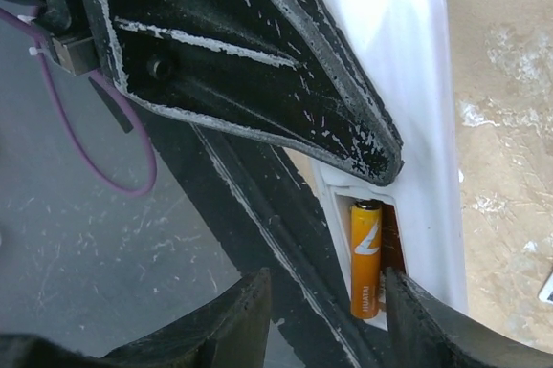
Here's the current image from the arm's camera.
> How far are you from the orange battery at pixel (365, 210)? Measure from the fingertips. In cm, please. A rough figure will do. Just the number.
3
